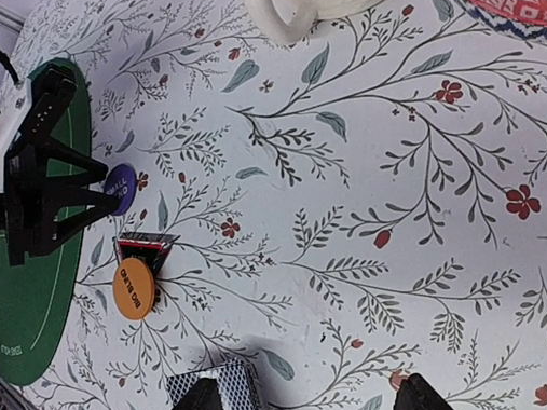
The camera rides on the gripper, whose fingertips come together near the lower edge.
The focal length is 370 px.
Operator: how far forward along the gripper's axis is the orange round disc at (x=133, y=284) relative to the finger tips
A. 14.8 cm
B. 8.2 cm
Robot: A
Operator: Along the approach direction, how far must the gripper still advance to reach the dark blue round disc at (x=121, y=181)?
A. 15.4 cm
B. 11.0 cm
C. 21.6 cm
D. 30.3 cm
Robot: C
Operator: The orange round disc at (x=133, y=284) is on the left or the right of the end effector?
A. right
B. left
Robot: B
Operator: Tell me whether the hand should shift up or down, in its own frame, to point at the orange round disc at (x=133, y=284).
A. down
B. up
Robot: A
